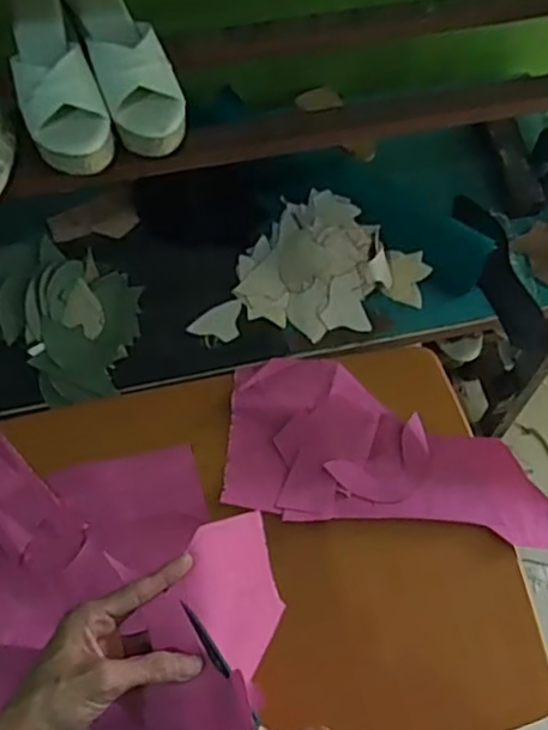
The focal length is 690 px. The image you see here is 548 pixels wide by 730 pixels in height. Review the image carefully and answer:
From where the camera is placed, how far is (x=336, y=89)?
1.222 metres

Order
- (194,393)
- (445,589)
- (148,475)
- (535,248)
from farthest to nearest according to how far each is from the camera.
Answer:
(535,248) → (194,393) → (148,475) → (445,589)

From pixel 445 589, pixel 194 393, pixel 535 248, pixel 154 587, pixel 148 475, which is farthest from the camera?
pixel 535 248

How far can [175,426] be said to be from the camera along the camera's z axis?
90.5 cm

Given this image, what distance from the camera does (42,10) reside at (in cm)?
82.8

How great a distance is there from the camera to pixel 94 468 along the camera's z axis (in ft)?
2.605

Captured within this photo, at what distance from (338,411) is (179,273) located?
1.114ft

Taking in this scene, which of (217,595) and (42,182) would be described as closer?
(217,595)

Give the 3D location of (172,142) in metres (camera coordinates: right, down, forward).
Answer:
(-0.104, -0.224, 0.792)

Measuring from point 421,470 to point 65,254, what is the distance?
57.0 cm

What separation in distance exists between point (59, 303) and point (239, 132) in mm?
322

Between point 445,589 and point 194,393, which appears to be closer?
point 445,589

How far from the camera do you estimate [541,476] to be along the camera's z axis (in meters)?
1.526

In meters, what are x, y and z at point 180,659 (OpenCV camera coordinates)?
(-0.065, 0.204, 0.455)

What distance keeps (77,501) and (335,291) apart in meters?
0.461

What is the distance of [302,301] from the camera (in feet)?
3.341

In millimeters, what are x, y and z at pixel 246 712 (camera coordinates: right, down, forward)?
(-20, 236, 440)

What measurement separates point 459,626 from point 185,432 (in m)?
0.416

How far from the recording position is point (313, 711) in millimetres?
610

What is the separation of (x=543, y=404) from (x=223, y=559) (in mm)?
1248

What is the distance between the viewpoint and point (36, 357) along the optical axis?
0.945m

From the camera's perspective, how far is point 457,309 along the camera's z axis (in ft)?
3.392
